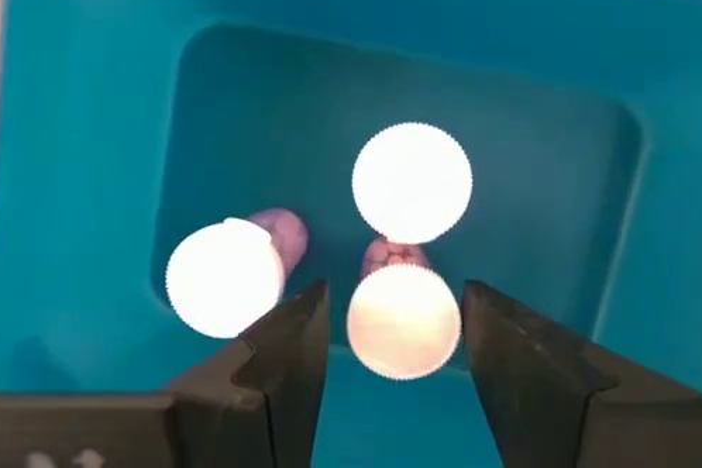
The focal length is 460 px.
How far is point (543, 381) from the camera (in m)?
0.07
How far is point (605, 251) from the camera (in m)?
0.16
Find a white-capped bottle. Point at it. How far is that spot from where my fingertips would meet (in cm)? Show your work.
Where the fingertips would meet: at (397, 298), depth: about 11.0 cm
White-capped bottle: at (403, 322), depth: about 10.2 cm
Ahead = object depth - fingertip depth = 10.2 - 11.0 = -0.8 cm
Right of the fingertips: about 0.1 cm
Down from the fingertips: about 0.4 cm
Total distance = sqrt(ahead^2 + right^2 + down^2) = sqrt((-0.8)^2 + 0.1^2 + 0.4^2) = 0.9 cm
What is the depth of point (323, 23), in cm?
14.5
